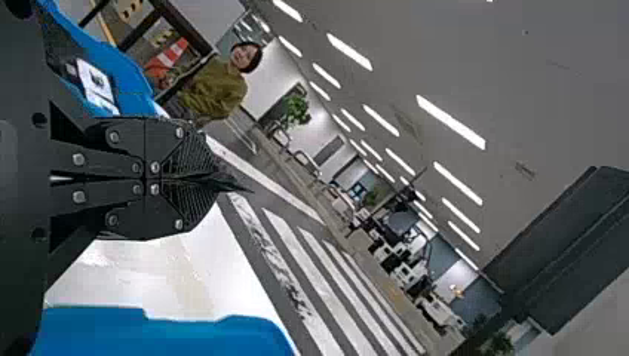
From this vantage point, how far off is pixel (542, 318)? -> 1.29 m
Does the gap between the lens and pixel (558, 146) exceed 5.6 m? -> nope
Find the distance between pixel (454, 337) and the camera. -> 6.46 m
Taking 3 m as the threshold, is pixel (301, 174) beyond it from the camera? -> yep
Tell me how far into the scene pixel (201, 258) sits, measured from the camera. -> 0.47 m
